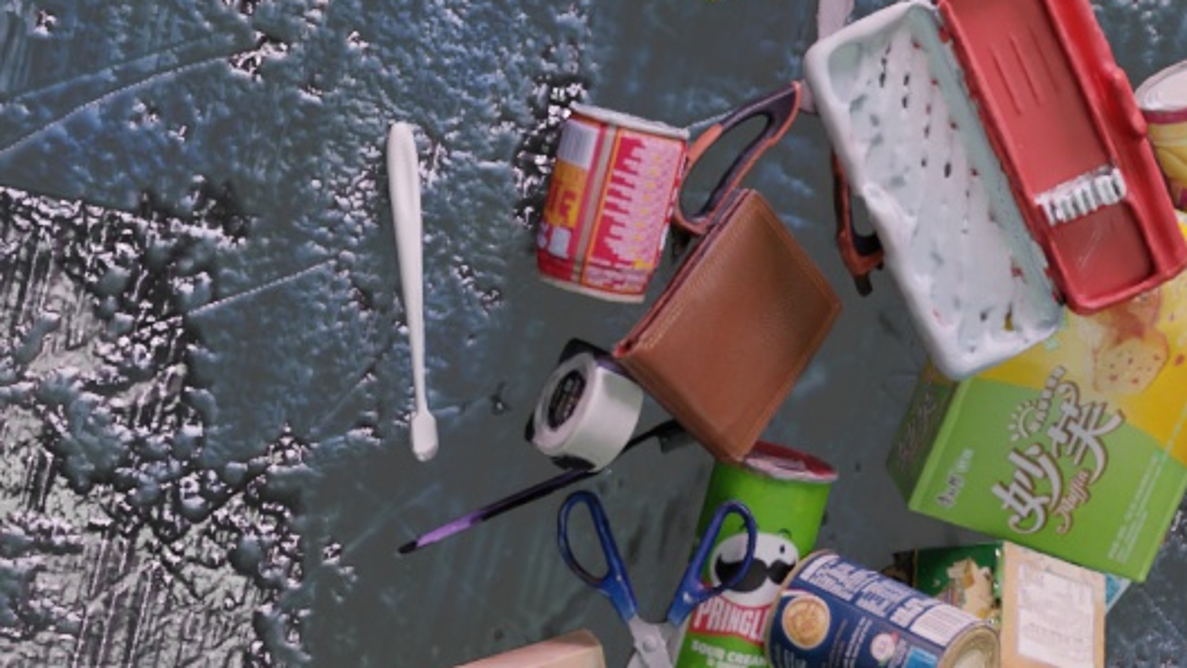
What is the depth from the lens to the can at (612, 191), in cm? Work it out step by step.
Edges: (631, 115), (586, 294)
Physical size across the view: about 9.7 cm
Size in pixels = sqrt((631 - 586)^2 + (294 - 115)^2) = 185 px
Focal length: about 2060 px
Distance = focal length * physical size / size in pixels = 2060 * 9.7 / 185 = 108.0 cm
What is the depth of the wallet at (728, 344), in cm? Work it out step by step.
Edges: (800, 244), (668, 414)
Physical size across the view: about 11.7 cm
Size in pixels = sqrt((800 - 668)^2 + (414 - 244)^2) = 215 px
Distance = focal length * physical size / size in pixels = 2060 * 11.7 / 215 = 112.1 cm
